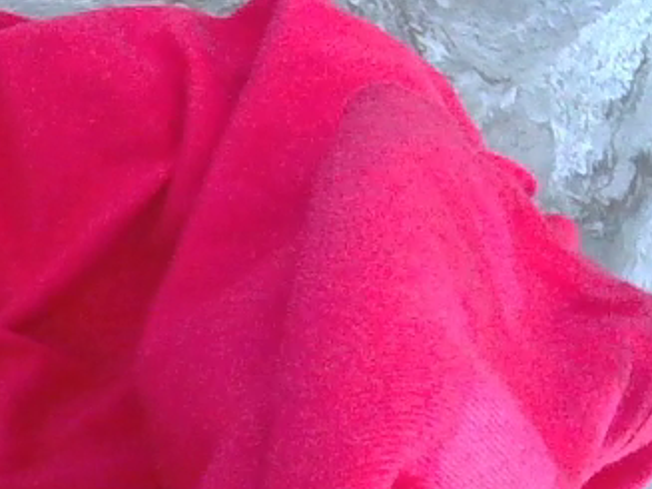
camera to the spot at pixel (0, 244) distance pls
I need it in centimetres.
The spot at pixel (0, 244) lies at roughly 20.0 centimetres from the camera.
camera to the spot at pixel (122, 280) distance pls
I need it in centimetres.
The spot at pixel (122, 280) lies at roughly 21.7 centimetres from the camera.
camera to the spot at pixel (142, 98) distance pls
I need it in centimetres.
The spot at pixel (142, 98) lies at roughly 22.6 centimetres from the camera.
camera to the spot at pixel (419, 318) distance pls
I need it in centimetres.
The spot at pixel (419, 318) lies at roughly 8.4 centimetres from the camera.
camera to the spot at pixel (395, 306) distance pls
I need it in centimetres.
The spot at pixel (395, 306) lies at roughly 8.4 centimetres from the camera.
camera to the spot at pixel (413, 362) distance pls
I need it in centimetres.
The spot at pixel (413, 362) lies at roughly 7.9 centimetres from the camera.
